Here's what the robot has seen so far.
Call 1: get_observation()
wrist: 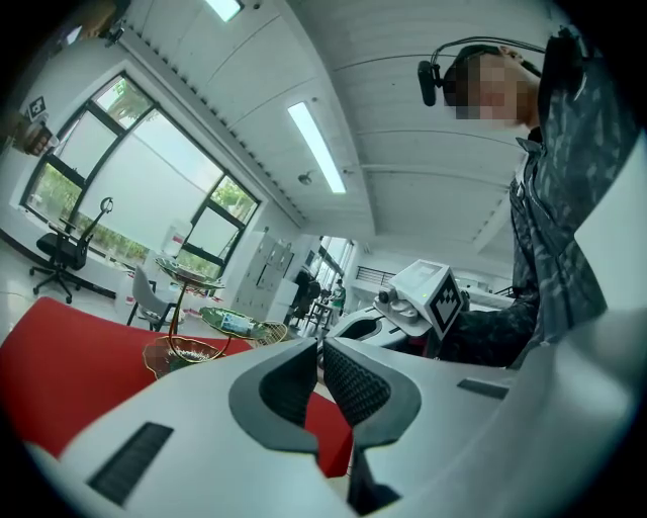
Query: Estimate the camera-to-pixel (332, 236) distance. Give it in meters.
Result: 3.44 m
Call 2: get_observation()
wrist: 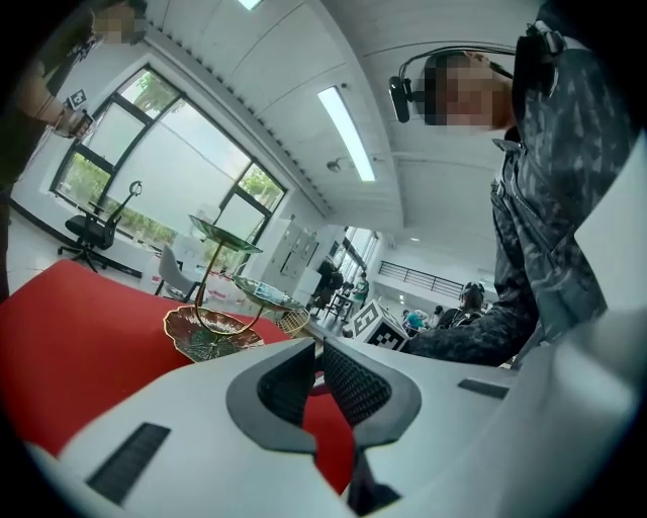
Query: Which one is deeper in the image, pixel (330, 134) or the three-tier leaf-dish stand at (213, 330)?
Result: pixel (330, 134)
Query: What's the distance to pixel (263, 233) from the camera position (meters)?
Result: 2.97 m
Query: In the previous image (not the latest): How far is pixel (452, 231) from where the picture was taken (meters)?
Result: 2.26 m
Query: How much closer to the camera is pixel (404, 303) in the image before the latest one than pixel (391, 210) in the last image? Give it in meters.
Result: 2.61 m
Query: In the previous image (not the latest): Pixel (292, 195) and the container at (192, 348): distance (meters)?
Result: 3.22 m
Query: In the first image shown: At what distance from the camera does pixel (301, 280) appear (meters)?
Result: 3.78 m
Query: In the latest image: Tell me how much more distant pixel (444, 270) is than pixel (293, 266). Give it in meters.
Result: 1.07 m
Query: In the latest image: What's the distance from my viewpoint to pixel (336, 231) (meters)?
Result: 4.41 m
